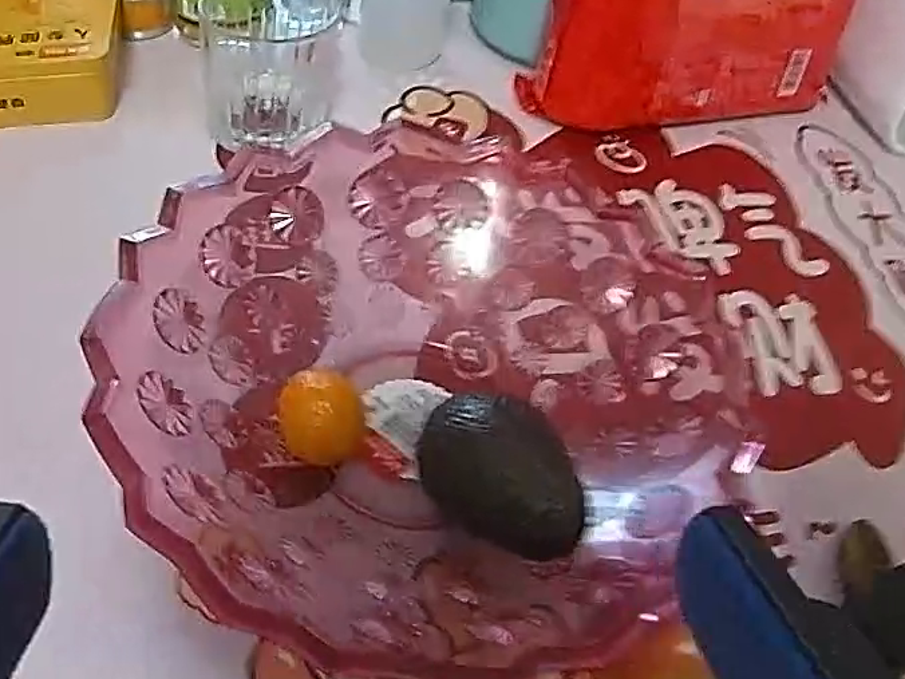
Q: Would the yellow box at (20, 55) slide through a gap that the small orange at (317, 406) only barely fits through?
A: No
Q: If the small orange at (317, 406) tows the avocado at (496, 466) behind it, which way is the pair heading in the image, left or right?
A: Left
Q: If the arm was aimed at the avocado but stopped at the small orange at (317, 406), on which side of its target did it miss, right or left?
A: Left
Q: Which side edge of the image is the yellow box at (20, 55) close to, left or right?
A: Left
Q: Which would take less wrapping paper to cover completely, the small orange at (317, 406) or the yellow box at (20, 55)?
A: The small orange
